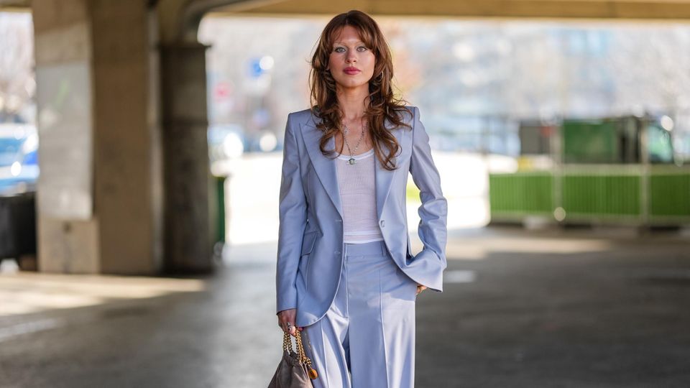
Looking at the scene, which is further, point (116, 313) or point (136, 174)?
point (136, 174)

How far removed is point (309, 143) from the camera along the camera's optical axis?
3.99 metres

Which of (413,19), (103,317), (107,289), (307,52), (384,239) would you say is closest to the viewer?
(384,239)

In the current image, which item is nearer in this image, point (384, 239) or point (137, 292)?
point (384, 239)

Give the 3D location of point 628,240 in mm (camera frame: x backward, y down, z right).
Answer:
(-17719, 775, 4742)

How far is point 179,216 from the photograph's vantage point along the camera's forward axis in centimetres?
1416

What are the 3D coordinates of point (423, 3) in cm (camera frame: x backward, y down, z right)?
(-2144, -385, 159)

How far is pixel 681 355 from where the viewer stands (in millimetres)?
7980

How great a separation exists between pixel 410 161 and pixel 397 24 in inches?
2198

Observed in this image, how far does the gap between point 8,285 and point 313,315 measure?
10153 millimetres

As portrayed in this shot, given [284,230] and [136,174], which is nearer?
[284,230]

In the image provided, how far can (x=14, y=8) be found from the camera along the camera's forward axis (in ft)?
62.7

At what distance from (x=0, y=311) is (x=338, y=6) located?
11745mm

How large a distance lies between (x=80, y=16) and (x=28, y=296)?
147 inches

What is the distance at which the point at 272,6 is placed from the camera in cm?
2055

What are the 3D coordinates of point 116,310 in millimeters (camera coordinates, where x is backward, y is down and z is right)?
(-10906, 1195, -2356)

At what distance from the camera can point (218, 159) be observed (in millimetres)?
39656

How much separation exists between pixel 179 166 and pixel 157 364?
6.43 metres

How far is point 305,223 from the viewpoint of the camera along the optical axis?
4035 mm

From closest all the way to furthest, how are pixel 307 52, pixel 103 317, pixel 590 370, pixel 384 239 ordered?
pixel 384 239, pixel 590 370, pixel 103 317, pixel 307 52

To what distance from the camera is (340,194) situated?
393 cm

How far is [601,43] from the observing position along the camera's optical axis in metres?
71.1

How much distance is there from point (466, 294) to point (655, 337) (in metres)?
3.18
